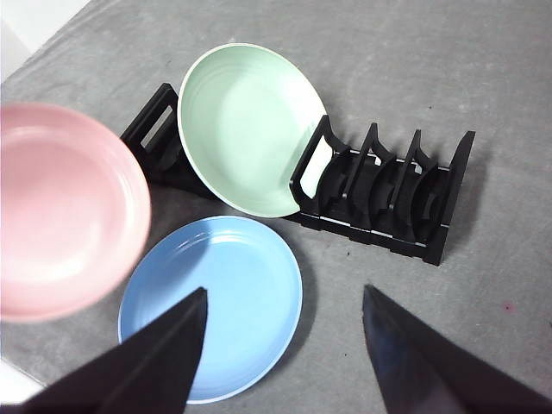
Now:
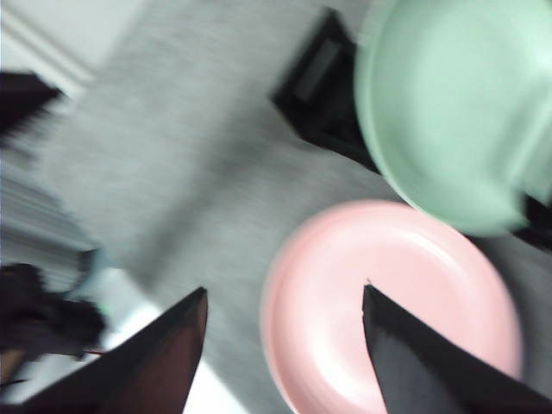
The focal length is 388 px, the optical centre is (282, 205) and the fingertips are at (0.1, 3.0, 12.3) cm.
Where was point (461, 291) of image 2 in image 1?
[270, 267]
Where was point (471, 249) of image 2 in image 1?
[273, 235]
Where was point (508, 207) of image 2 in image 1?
[292, 202]
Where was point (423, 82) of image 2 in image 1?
[228, 123]
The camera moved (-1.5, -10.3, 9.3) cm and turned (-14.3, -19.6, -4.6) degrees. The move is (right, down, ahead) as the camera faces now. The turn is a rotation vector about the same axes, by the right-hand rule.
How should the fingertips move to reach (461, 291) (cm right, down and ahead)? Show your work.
Same point in image 1: (270, 267)
Lens distortion: small
Without the rotation = (270, 267) rotated by (14.3, 19.6, 4.6) degrees = (406, 174)
Parallax in y = 174 - 291 = -117 px
Pixels from centre = 174 - 205 = -31 px
Depth = (focal length · move down - pixels from centre · move ahead) / parallax = (388 · (-10.3) - (-31) · 9.3) / (-117) = (-3996.4 - (-288.3)) / (-117) = -3708.1 / (-117) = 31.7 cm
Right of the camera ≈ 14.4 cm
Down from the camera ≈ 6.9 cm
Offset = (right, down, depth) - fingertips = (14.4, 6.9, 31.7) - (0.1, 3.0, 12.3) = (14.3, 3.9, 19.4) cm
Between the fingers? no
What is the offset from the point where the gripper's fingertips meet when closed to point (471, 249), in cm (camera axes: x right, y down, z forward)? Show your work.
Same point in image 1: (273, 235)
Lens distortion: small
Without the rotation = (273, 235) rotated by (14.3, 19.6, 4.6) degrees = (413, 140)
Parallax in y = 140 - 249 = -109 px
Pixels from centre = 140 - 205 = -65 px
Depth = (focal length · move down - pixels from centre · move ahead) / parallax = (388 · (-10.3) - (-65) · 9.3) / (-109) = (-3996.4 - (-604.5)) / (-109) = -3391.9 / (-109) = 31.1 cm
Right of the camera ≈ 15.0 cm
Down from the camera ≈ 3.5 cm
Offset = (right, down, depth) - fingertips = (15.0, 3.5, 31.1) - (0.1, 3.0, 12.3) = (14.9, 0.5, 18.8) cm
Between the fingers? no
